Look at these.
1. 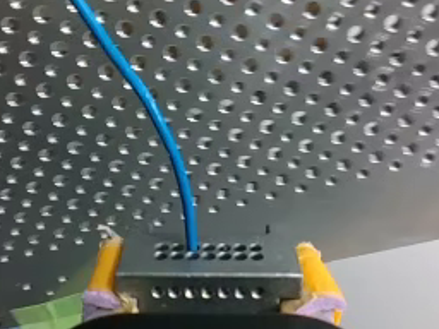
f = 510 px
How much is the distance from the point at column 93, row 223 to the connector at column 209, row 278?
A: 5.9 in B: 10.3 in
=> B
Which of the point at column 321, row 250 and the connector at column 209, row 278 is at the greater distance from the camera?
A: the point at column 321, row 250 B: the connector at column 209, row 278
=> A
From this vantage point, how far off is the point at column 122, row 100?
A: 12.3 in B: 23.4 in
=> A
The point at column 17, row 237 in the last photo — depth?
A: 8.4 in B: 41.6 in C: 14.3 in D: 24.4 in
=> C
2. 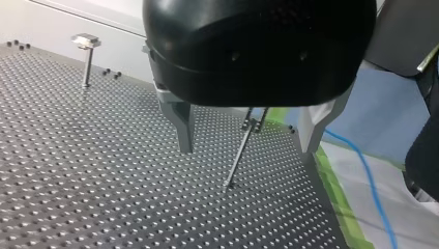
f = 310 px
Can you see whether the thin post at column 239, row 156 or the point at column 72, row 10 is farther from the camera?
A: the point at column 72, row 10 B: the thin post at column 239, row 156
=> A
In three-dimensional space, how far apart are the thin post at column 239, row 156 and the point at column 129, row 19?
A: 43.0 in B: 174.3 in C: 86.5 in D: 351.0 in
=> A
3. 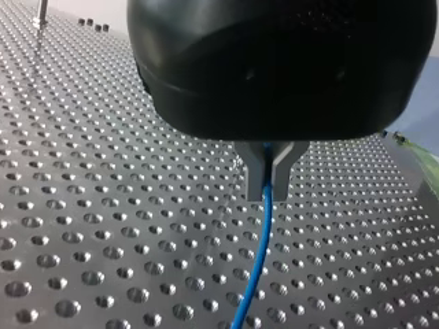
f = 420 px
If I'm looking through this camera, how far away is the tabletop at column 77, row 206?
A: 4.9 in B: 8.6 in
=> B
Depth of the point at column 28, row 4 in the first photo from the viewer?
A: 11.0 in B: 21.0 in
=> A
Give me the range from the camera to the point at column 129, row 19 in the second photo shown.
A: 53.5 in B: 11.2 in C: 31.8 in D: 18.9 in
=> A
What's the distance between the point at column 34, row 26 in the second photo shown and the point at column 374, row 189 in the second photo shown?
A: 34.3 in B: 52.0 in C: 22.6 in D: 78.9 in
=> B
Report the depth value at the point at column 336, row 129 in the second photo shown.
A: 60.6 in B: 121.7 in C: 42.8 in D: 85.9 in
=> C
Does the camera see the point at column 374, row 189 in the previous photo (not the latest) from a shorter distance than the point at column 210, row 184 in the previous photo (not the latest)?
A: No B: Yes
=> A
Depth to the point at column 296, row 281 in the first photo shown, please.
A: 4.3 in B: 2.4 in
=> A
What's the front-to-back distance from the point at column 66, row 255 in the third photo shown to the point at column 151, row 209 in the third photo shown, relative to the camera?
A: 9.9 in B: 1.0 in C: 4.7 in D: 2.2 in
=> D
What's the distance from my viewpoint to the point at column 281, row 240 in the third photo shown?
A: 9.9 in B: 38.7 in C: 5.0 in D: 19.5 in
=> A
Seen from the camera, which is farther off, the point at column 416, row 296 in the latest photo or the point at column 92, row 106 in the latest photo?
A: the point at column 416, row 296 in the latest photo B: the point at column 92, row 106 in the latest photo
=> B
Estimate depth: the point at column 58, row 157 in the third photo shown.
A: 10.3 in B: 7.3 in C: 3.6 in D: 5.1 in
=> A
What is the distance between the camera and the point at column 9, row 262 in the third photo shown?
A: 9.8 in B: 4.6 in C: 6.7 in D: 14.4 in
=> C
